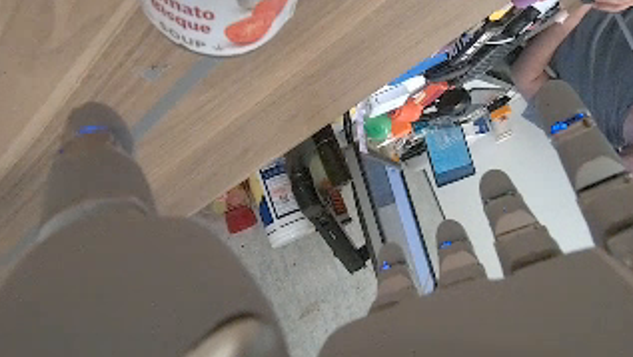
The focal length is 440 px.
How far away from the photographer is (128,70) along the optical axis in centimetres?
29.4

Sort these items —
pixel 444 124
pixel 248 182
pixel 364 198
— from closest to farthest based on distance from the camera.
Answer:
pixel 364 198 → pixel 248 182 → pixel 444 124

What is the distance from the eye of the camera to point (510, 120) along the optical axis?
2.14 metres

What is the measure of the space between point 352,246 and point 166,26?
88.6 centimetres

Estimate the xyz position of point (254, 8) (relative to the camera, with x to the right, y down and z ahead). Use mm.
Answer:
(-22, -57, 162)

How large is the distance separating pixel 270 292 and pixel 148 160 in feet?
2.70

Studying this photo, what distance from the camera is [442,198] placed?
2.38 metres

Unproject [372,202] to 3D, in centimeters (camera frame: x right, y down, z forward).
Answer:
(10.4, 4.0, 80.5)

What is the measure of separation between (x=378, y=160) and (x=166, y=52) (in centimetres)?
76.4

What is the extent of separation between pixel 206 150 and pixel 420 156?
187.0cm

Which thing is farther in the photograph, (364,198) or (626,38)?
(626,38)

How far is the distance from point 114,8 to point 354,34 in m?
0.20

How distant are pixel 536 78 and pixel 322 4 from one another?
125.8 cm

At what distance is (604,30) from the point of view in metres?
1.17

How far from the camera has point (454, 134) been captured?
70.73 inches

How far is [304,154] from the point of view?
0.84 m

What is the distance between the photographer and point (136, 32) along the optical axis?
262mm

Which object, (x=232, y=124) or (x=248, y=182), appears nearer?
(x=232, y=124)

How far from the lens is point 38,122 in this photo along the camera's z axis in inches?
12.23

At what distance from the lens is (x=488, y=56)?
1.03 meters

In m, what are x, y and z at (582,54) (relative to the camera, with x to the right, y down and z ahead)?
(0.761, -0.325, 1.223)

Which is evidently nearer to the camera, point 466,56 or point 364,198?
point 364,198

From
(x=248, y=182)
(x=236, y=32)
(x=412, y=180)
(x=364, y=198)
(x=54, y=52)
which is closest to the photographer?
(x=236, y=32)
